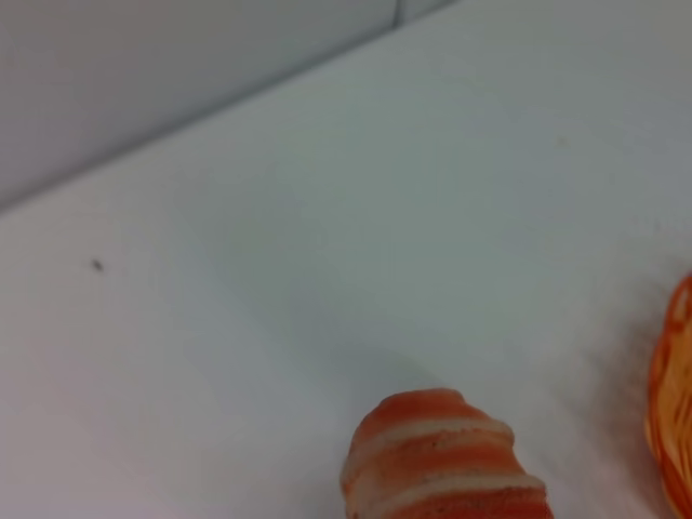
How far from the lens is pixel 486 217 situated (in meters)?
0.356

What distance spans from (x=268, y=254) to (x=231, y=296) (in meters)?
0.031

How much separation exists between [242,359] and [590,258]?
18.8 cm

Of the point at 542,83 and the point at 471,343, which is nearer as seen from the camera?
the point at 471,343

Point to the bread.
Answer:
[443, 460]

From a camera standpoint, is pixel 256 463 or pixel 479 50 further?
pixel 479 50

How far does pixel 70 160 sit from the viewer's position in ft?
1.118

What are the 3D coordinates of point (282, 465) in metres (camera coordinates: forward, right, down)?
(0.256, -0.022, 0.079)

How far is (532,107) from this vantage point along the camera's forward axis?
42.7 cm

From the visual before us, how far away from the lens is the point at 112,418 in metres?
0.260

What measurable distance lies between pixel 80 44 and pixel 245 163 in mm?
100

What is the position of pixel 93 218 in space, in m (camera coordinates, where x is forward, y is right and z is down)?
(0.325, -0.120, -0.021)

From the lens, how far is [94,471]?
0.246 meters

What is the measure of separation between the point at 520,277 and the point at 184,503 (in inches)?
7.49

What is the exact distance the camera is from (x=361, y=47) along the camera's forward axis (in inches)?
17.81

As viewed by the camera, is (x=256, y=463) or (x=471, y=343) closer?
(x=256, y=463)

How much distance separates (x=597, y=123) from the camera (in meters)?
0.423

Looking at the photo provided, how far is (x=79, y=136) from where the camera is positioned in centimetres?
33.5
